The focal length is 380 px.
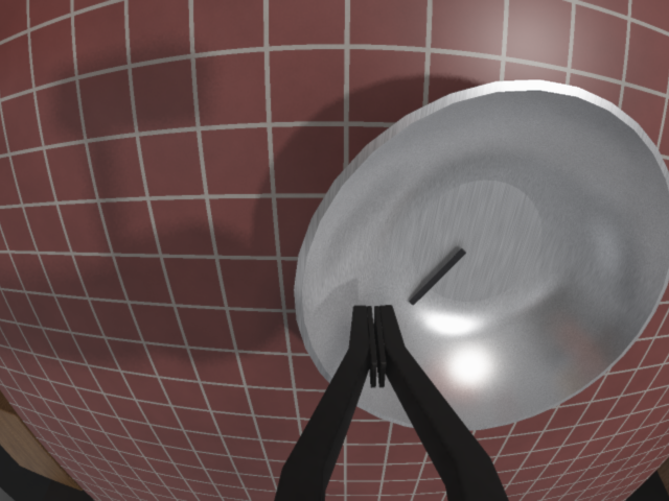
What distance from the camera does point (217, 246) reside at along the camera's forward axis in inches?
7.75

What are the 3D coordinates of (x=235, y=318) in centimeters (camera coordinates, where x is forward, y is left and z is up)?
(22.0, 5.9, -4.1)

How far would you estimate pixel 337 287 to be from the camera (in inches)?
6.69

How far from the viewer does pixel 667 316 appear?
20.9 cm

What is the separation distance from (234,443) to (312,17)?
311mm

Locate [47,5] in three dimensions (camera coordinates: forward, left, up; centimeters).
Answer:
(13.2, 15.3, 12.8)

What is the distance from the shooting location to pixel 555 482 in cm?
33.0

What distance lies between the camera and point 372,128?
164 millimetres

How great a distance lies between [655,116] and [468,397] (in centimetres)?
18.9

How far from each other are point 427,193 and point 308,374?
14.0 centimetres

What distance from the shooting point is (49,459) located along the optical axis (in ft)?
4.382

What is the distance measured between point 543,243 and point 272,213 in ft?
0.464

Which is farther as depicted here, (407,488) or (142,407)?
(407,488)

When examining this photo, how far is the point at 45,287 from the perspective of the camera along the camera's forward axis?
0.724 feet

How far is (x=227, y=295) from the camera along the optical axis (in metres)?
0.212

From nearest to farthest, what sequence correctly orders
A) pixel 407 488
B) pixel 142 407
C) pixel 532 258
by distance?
pixel 532 258
pixel 142 407
pixel 407 488
